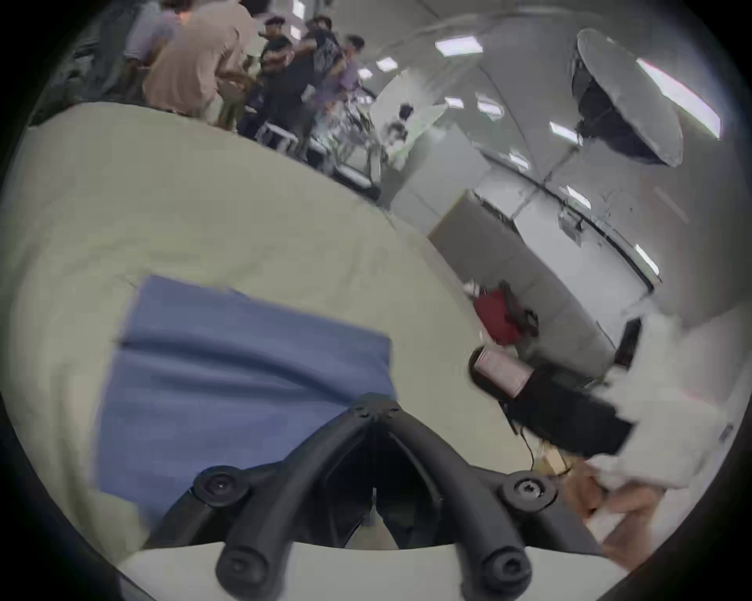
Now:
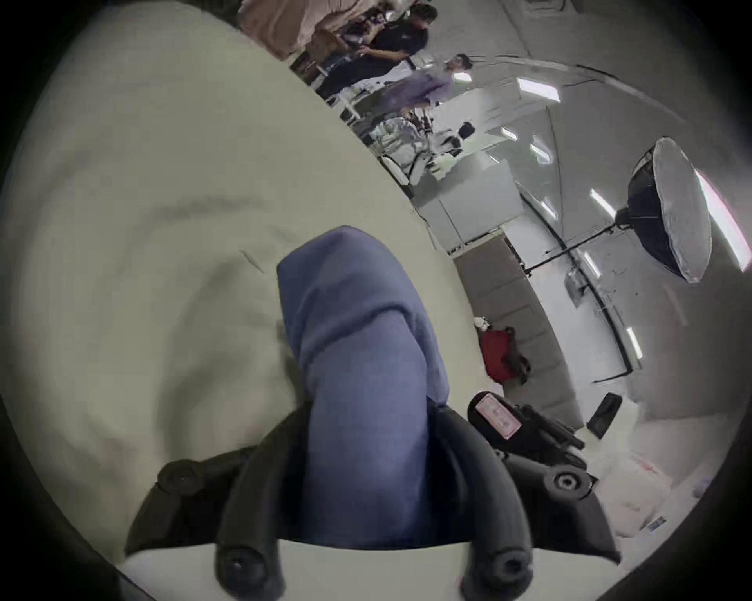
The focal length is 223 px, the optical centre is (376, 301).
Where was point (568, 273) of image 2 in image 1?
[560, 215]
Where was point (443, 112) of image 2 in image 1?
[379, 103]
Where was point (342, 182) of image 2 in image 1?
[241, 199]
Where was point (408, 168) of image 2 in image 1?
[367, 169]
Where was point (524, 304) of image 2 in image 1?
[511, 254]
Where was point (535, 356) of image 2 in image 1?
[540, 303]
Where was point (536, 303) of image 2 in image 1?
[523, 247]
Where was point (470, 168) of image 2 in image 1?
[425, 146]
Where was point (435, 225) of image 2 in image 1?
[407, 212]
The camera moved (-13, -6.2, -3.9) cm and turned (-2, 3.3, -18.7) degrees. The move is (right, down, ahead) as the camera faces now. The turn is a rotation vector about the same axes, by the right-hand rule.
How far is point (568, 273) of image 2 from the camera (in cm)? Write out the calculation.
Same point in image 1: (560, 215)
Lens distortion: too large to triangulate
Depth by eye ≈ 487.0 cm
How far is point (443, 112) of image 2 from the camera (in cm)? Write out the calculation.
Same point in image 1: (379, 103)
Lens distortion: too large to triangulate
Depth by eye ≈ 398.3 cm
